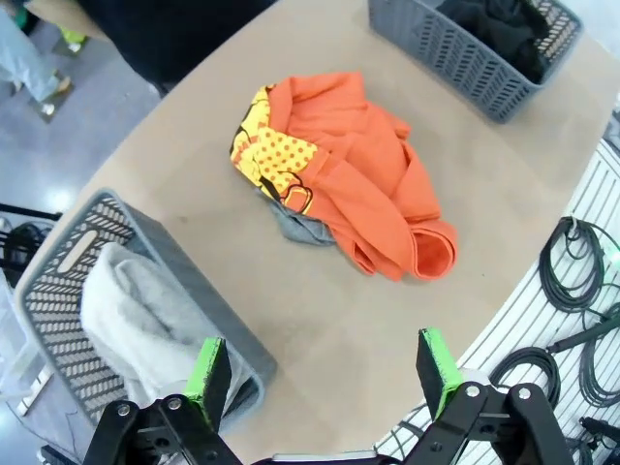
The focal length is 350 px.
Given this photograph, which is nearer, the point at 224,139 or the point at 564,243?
the point at 224,139

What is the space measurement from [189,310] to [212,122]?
283 mm

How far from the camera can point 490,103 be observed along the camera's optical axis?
0.43 metres

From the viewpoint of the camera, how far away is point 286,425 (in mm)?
421

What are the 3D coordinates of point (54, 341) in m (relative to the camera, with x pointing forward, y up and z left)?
(0.368, -0.145, 0.341)

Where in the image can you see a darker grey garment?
[302,230]

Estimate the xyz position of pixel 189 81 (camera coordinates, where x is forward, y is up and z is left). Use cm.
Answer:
(52.4, 25.1, 19.8)

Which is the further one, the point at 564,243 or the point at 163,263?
the point at 564,243

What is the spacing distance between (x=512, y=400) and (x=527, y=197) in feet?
1.47

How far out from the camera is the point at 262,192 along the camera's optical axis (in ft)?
1.56

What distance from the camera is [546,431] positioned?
0.07m

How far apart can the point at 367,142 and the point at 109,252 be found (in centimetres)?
33.1

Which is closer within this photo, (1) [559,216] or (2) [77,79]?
(1) [559,216]

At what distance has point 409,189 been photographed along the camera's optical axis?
1.314ft

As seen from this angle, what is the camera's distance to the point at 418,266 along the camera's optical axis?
1.298 feet

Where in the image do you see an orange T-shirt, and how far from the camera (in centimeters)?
(368,174), 39.6 centimeters

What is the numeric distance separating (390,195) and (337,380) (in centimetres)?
24.2

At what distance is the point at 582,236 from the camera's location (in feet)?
1.81

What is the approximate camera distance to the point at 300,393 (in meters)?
0.43
